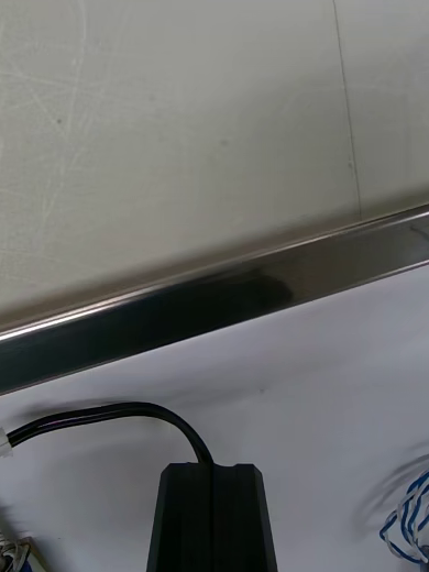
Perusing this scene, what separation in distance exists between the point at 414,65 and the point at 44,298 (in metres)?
0.11

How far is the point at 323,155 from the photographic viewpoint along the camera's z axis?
0.350 ft

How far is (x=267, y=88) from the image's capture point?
0.10m

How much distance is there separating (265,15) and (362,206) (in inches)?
2.02

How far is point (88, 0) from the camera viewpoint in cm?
8.8

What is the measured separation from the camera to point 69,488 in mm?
120

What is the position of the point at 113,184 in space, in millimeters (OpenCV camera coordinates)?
(-23, -24, 100)

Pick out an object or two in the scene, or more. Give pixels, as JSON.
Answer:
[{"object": "thin black cable", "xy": [125, 414]}]

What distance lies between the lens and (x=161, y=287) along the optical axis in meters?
0.11

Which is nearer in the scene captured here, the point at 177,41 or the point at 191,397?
the point at 177,41

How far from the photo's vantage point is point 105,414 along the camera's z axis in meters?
0.11

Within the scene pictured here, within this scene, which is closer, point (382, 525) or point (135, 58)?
point (135, 58)

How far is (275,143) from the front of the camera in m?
0.10

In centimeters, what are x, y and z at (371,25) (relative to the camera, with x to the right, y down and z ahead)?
(3.7, -6.1, 9.9)

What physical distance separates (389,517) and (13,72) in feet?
0.56

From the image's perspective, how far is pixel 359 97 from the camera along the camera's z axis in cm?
10.4

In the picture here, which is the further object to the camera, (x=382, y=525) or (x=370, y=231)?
(x=382, y=525)

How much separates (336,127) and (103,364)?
83 millimetres
